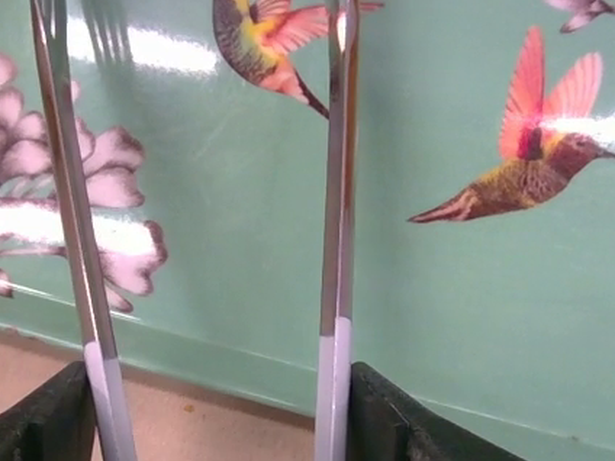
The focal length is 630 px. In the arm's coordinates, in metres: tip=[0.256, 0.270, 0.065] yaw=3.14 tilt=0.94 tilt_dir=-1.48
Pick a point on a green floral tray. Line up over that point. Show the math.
Green floral tray: pixel (592, 232)
Going straight down, the gripper lands at: (241, 366)
Gap right in the picture ~ 0.105 m
Gap up in the picture ~ 0.040 m
Picture right, in the arm's axes = (cos(yaw), sin(yaw)) = (cos(3.14), sin(3.14)) = (-1.000, 0.002)
Picture up, in the arm's axes = (-sin(yaw), cos(yaw)) = (-0.002, -1.000)
Move = gap right * picture right + gap up * picture up = 0.105 * (-1.000, 0.002) + 0.040 * (-0.002, -1.000) = (-0.105, -0.040) m
Target = tip + move = (0.256, 0.270) + (-0.105, -0.040) = (0.151, 0.230) m
Distance to move = sqrt((-0.105)**2 + (-0.040)**2) = 0.112 m
Lined up before the move (within 0.02 m)? 0.112 >= 0.02, so no
